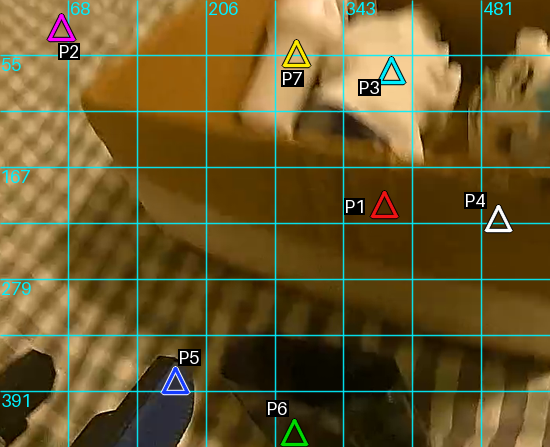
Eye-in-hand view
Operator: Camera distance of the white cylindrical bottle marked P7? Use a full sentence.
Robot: The distance between the lens and the white cylindrical bottle marked P7 is 10.2 inches.
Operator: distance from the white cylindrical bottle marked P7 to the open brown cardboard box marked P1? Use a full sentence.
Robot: The direct distance between the white cylindrical bottle marked P7 and the open brown cardboard box marked P1 works out to 6.5 inches.
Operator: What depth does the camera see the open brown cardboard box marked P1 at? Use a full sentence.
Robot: The open brown cardboard box marked P1 sits 4.8 inches from the camera.
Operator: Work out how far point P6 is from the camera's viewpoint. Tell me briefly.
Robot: The depth of point P6 is 5.7 inches.
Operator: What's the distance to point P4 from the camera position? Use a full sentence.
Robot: The distance between the camera and point P4 comes out to 4.0 inches.
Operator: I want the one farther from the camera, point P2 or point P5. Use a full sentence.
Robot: Between point P2 and point P5, the more distant from the lens is point P2.
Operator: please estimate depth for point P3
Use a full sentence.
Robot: From where the picture was taken, point P3 is about 8.8 inches away.
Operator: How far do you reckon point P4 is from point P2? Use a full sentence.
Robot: As the crow flies, point P4 to point P2 is 15.3 inches.
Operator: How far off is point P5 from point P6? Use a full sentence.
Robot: The vector from point P6 to point P5 has a length of 2.3 inches.
